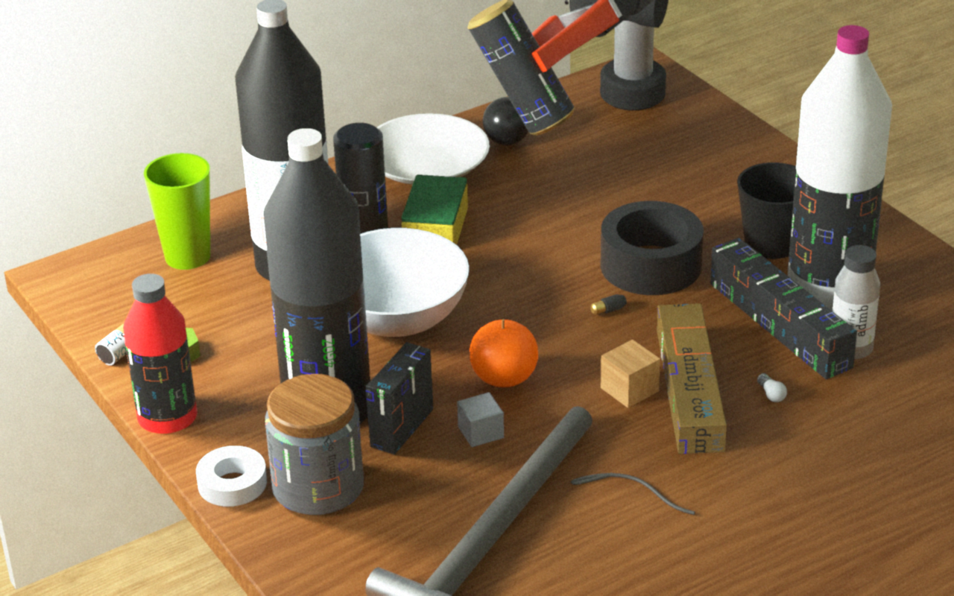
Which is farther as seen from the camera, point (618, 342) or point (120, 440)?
point (120, 440)

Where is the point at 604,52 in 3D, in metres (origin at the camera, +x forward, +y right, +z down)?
(3.862, 0.240, -0.463)

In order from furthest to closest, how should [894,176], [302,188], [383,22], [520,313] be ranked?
1. [894,176]
2. [383,22]
3. [520,313]
4. [302,188]

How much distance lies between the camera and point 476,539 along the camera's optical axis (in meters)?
1.82

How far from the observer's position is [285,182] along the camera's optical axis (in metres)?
1.85

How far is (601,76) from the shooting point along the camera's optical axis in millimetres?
2470

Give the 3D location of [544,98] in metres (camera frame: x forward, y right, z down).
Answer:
(2.068, 0.068, -0.201)

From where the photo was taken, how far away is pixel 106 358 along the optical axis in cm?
207.9

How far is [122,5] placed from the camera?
7.783 feet

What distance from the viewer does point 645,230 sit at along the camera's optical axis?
2.22 metres

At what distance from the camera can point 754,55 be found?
12.597ft

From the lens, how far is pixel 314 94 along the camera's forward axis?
2078 mm

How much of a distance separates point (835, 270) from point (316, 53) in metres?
0.79

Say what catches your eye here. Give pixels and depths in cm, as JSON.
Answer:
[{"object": "jar", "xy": [314, 444], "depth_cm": 183.7}]

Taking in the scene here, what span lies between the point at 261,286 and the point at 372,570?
0.46 meters

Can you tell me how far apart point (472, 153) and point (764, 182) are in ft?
1.16

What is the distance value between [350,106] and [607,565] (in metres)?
0.98

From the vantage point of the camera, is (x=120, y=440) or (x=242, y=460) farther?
(x=120, y=440)
